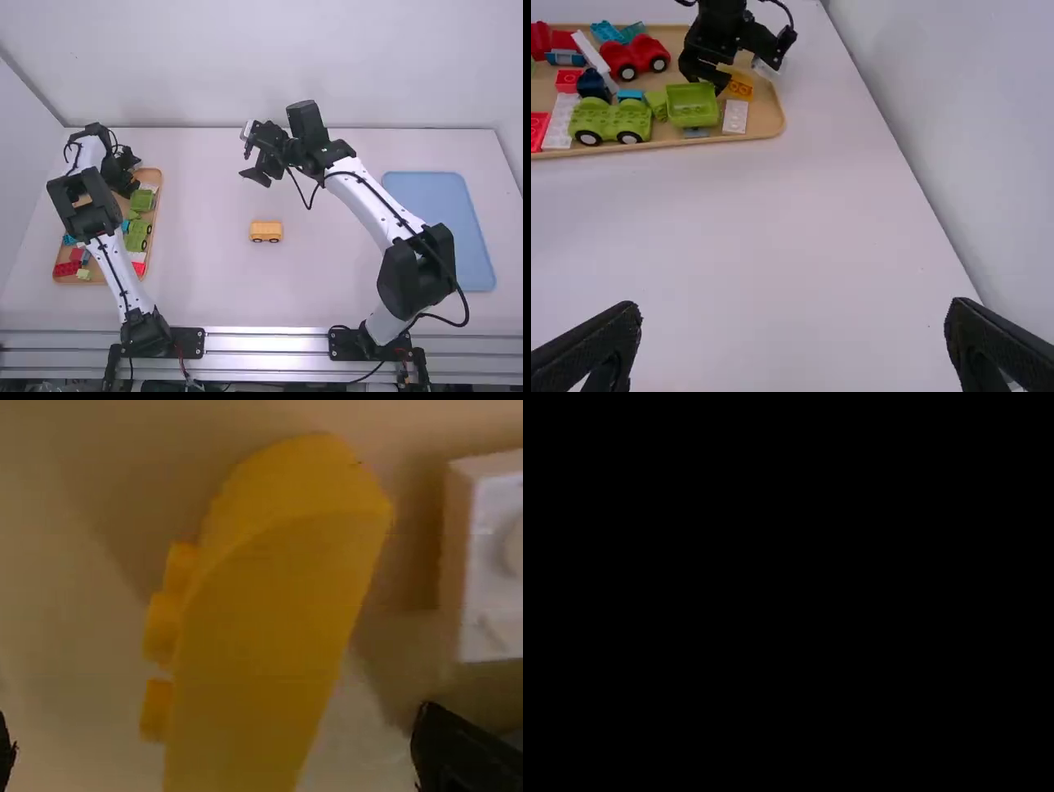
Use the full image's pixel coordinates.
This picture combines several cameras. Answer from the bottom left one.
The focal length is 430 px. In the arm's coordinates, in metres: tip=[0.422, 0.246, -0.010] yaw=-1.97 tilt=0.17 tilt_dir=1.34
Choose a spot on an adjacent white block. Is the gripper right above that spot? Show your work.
Adjacent white block: pixel (508, 563)
Spot straight below the gripper: (211, 729)
Error right in the picture: about 0.046 m
Error up in the picture: about 0.045 m
Picture right, in the arm's axes = (cos(yaw), sin(yaw)) = (cos(-1.97), sin(-1.97)) = (-0.389, -0.921)
Picture up, in the arm's axes = (-sin(yaw), cos(yaw)) = (0.921, -0.389)
Move = error right * picture right + error up * picture up = 0.046 * (-0.389, -0.921) + 0.045 * (0.921, -0.389) = (0.024, -0.060) m
Target = tip + move = (0.422, 0.246) + (0.024, -0.060) = (0.446, 0.186) m
Distance to move = sqrt(0.024^2 + (-0.060)^2) = 0.065 m
Lined up (within 0.02 m)? 0.065 >= 0.02, so no
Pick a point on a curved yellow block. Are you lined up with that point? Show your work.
Curved yellow block: pixel (271, 646)
Spot straight below the gripper: (211, 729)
Error right in the picture: about 0.011 m
Error up in the picture: about 0.043 m
Picture right, in the arm's axes = (cos(yaw), sin(yaw)) = (cos(-1.97), sin(-1.97)) = (-0.389, -0.921)
Picture up, in the arm's axes = (-sin(yaw), cos(yaw)) = (0.921, -0.389)
Move = error right * picture right + error up * picture up = 0.011 * (-0.389, -0.921) + 0.043 * (0.921, -0.389) = (0.035, -0.027) m
Target = tip + move = (0.422, 0.246) + (0.035, -0.027) = (0.457, 0.219) m
Distance to move = sqrt(0.035^2 + (-0.027)^2) = 0.044 m
Lined up (within 0.02 m)? 0.044 >= 0.02, so no
